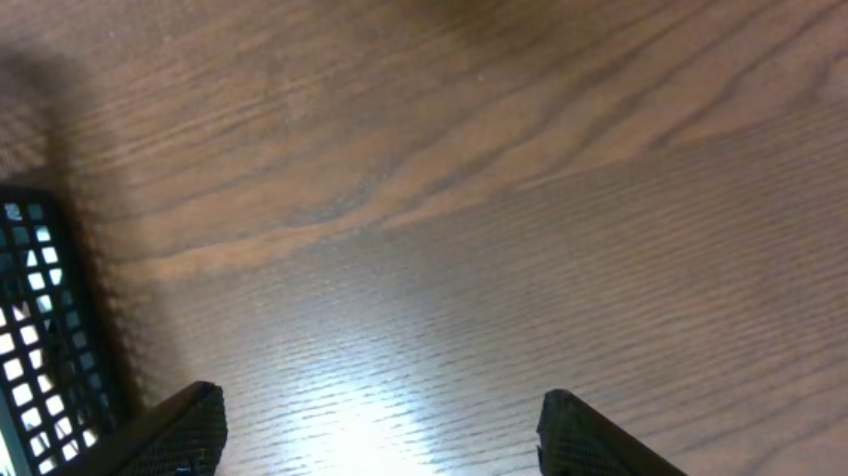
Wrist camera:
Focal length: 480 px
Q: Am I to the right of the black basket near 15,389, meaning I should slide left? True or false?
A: True
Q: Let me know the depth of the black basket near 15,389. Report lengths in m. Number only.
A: 0.217
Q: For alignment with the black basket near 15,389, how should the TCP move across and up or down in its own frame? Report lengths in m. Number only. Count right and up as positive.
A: (-0.166, -0.078)
